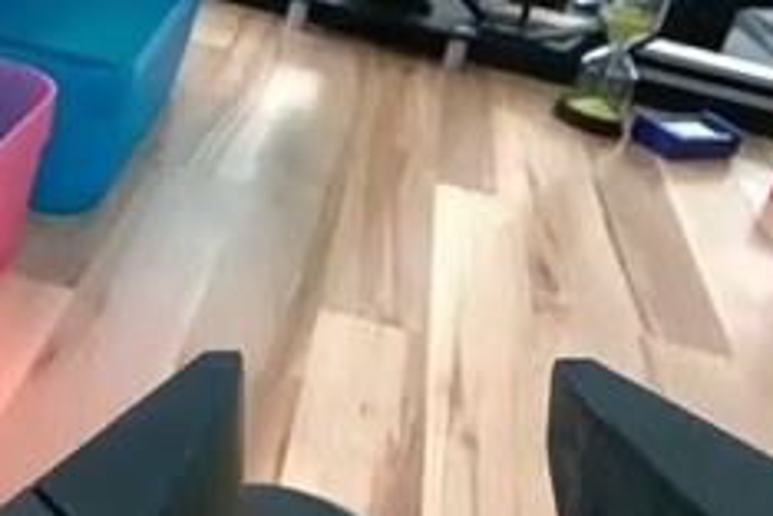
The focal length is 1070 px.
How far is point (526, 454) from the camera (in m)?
0.360
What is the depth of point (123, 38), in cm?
60.9
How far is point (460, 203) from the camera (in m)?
0.536
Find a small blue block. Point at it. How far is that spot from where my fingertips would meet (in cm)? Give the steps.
Where the fingertips would meet: pixel (396, 423), depth ≈ 11.0 cm
Small blue block: pixel (698, 137), depth ≈ 66.9 cm
Ahead = object depth - fingertip depth = 66.9 - 11.0 = 55.9 cm
Right of the fingertips ≈ 24.1 cm
Down from the fingertips ≈ -8.1 cm
Total distance = √(ahead² + right² + down²) = √(55.9² + 24.1² + (-8.1)²) = 61.4 cm
